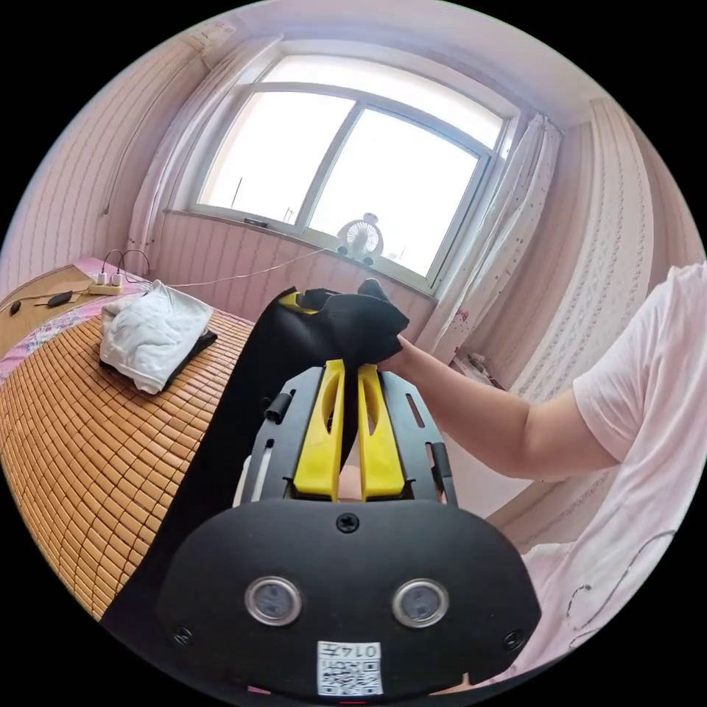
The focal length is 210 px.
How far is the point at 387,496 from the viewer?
2.40 inches

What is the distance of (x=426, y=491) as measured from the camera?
0.059 meters

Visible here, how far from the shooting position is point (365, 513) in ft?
0.158

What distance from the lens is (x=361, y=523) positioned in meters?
0.046

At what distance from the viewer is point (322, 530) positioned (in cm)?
4.4

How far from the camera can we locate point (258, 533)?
4.0 cm

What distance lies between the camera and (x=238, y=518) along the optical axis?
0.140 feet

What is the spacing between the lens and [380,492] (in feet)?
0.200

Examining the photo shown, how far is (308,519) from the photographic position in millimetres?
46
